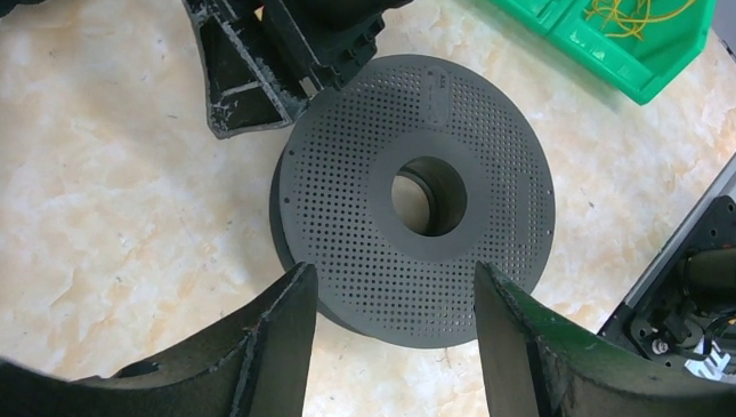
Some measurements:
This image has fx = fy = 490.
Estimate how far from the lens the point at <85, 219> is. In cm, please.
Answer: 33.0 centimeters
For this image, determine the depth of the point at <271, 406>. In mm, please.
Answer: 96 millimeters
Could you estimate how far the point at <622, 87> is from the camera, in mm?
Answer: 447 millimeters
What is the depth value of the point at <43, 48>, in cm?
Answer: 33.9 centimeters
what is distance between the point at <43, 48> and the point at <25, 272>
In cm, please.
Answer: 14.8 centimeters
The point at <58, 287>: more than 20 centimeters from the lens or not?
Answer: yes
